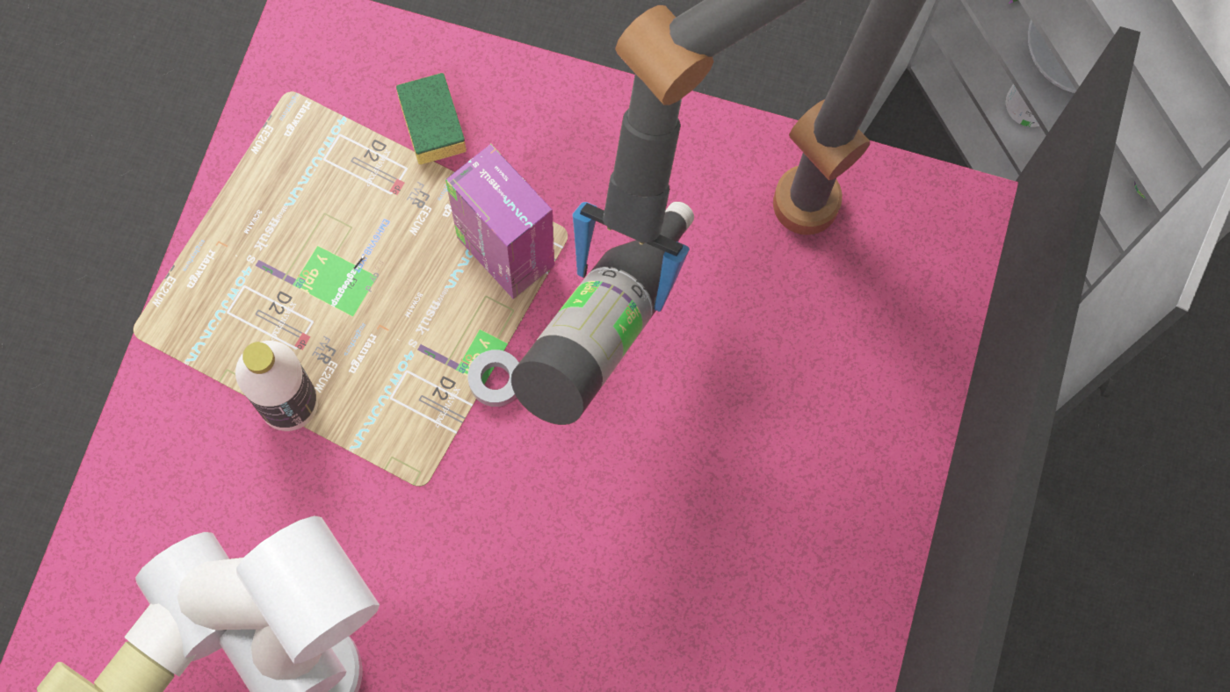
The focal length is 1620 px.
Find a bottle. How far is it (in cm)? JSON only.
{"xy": [595, 327], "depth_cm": 152.2}
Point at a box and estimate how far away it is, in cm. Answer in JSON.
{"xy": [502, 220], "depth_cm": 167.0}
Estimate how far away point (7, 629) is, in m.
2.486
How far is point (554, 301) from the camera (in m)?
1.832
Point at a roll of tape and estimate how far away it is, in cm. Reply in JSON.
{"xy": [479, 371], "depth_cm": 178.4}
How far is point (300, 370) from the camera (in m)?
1.677
